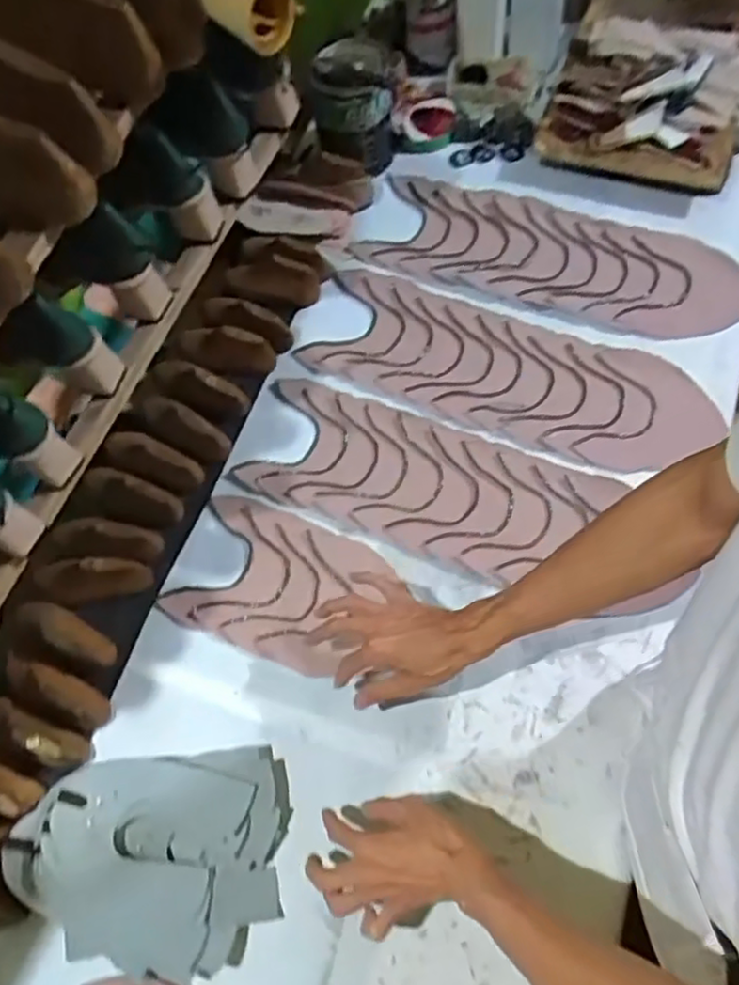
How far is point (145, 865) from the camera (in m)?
0.606
